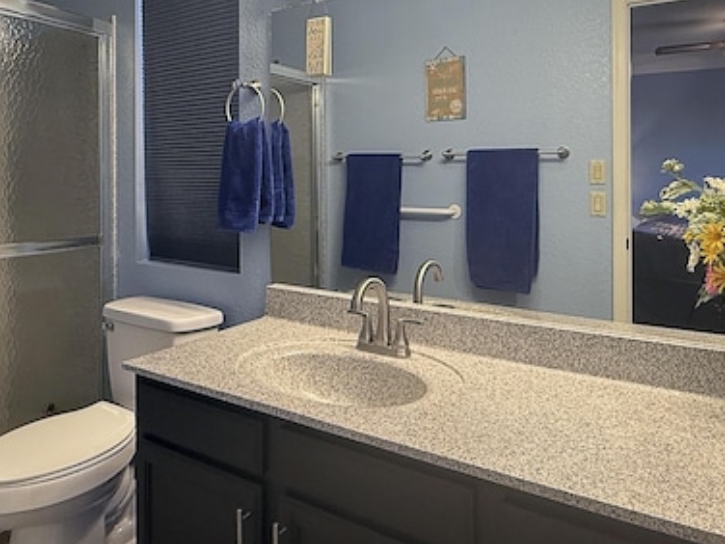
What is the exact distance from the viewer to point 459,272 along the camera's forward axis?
157cm

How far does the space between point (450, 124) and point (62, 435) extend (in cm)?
146

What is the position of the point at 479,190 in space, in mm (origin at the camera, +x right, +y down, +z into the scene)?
(306, -222, 1505)

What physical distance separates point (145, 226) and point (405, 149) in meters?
1.28

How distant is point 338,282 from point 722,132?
107 cm

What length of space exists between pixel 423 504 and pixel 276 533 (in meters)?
0.37

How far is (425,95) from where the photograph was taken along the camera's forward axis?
1551mm

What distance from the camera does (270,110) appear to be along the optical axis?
6.10 ft

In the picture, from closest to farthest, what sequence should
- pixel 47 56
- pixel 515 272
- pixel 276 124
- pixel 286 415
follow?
1. pixel 286 415
2. pixel 515 272
3. pixel 276 124
4. pixel 47 56

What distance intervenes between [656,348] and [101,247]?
2.09 m

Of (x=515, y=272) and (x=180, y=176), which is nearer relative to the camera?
(x=515, y=272)

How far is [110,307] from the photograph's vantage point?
2120 mm

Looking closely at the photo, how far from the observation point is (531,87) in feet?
4.57

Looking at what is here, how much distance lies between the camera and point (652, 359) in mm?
1297

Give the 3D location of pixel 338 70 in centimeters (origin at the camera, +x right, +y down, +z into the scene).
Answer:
(-8, -62, 169)

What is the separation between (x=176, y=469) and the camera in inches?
56.2

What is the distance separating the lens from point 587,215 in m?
1.37

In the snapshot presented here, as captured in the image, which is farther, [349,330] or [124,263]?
[124,263]

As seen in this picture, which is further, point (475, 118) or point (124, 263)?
point (124, 263)

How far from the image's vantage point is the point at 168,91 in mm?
2188

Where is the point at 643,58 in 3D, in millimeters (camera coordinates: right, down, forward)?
(628, -481, 1248)

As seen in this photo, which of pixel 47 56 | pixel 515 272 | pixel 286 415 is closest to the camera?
pixel 286 415

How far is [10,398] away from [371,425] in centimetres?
175
